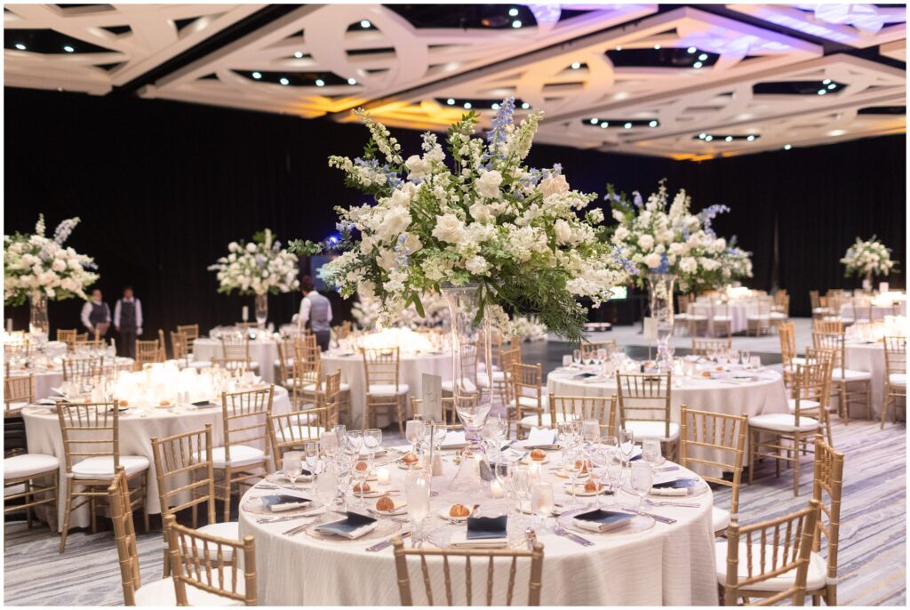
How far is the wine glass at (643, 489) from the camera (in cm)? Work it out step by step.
Edge pixels: (641, 459), (641, 511)
True size: about 19.1 cm
Size in the image = 511 - 459 = 52 px
Focal length: about 760 px
Distance from the camera = focal length * true size / size in the image = 760 * 19.1 / 52 = 279.2 cm
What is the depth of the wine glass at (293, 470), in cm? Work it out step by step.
Edge pixels: (294, 451), (292, 486)
True size: about 14.9 cm
Size in the image = sqrt((294 - 292)^2 + (486 - 451)^2) = 35 px
Distance from the camera = focal length * true size / size in the image = 760 * 14.9 / 35 = 323.5 cm
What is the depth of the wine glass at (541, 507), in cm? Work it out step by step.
Edge pixels: (542, 481), (542, 532)
True size: about 17.5 cm
Size in the image = 532 - 481 = 51 px
Distance from the camera = focal length * true size / size in the image = 760 * 17.5 / 51 = 260.8 cm
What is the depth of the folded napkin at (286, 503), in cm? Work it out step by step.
Edge pixels: (262, 504), (312, 500)
True size: about 19.5 cm
Size in the image = sqrt((312 - 262)^2 + (504 - 500)^2) = 50 px
Distance from the camera = focal length * true size / size in the image = 760 * 19.5 / 50 = 296.4 cm
